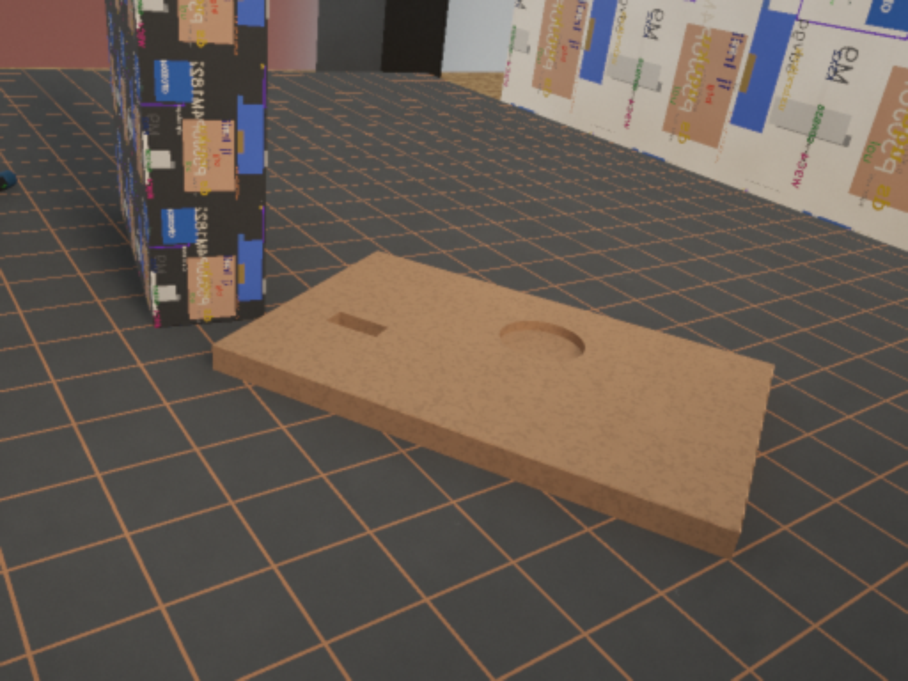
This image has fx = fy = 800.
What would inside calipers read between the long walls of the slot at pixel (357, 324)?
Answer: 1 centimetre
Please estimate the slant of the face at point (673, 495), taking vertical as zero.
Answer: 90 degrees
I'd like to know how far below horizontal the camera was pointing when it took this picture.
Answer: 27 degrees
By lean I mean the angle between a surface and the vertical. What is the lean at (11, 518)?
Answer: 90 degrees
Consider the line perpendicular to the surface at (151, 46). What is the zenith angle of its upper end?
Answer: 90 degrees
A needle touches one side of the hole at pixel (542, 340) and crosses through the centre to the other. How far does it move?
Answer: 4 centimetres
